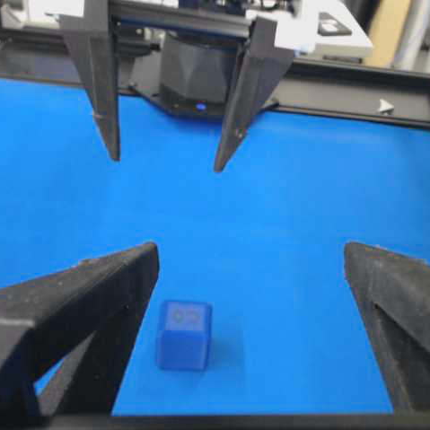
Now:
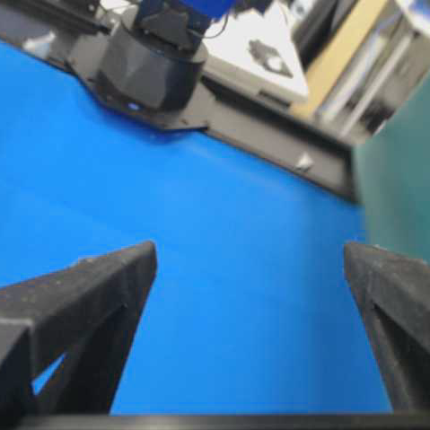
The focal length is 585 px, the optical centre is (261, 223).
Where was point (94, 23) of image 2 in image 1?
[145, 44]
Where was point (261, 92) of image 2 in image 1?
[325, 57]
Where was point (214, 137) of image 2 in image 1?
[287, 112]
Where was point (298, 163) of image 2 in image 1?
[378, 111]
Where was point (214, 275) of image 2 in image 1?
[321, 240]
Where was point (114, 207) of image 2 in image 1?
[207, 203]
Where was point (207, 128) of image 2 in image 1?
[277, 105]
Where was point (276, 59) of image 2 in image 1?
[330, 22]
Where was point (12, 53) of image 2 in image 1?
[79, 94]
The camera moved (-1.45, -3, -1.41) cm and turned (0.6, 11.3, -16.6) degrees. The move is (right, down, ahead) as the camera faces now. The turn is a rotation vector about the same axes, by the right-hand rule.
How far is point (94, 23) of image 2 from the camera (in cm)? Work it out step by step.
Same point in image 1: (145, 44)
Lens distortion: small
With the camera's turn undone = (145, 44) rotated by (-0.6, -11.3, 16.6) degrees = (81, -2)
Parallax in y = -2 - 23 = -25 px
Pixels from centre = -2 - 223 = -225 px
Depth = (focal length * move down - pixels from centre * move ahead) / parallax = (585 * (-3) - (-225) * (-1.41)) / (-25) = (-1755 - 317.25) / (-25) = -2072.25 / (-25) = 82.9 cm
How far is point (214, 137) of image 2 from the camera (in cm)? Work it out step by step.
Same point in image 1: (287, 112)
Lens distortion: small
With the camera's turn undone = (287, 112) rotated by (-0.6, -11.3, 16.6) degrees = (203, 113)
Parallax in y = 113 - 137 = -24 px
Pixels from centre = 113 - 223 = -110 px
Depth = (focal length * move down - pixels from centre * move ahead) / parallax = (585 * (-3) - (-110) * (-1.41)) / (-24) = (-1755 - 155.1) / (-24) = -1910.1 / (-24) = 79.6 cm
